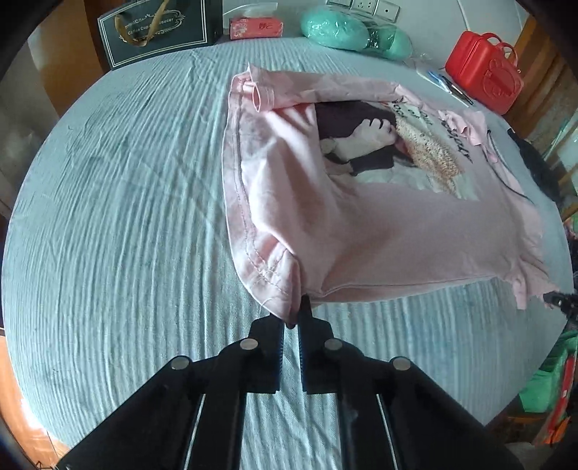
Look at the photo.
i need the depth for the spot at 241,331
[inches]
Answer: ~5.3in
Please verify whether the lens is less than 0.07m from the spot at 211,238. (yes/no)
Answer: no
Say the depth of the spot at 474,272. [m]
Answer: ~0.161m
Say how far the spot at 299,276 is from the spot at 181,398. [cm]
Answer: ~9.2cm
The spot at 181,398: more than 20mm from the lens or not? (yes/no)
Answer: yes
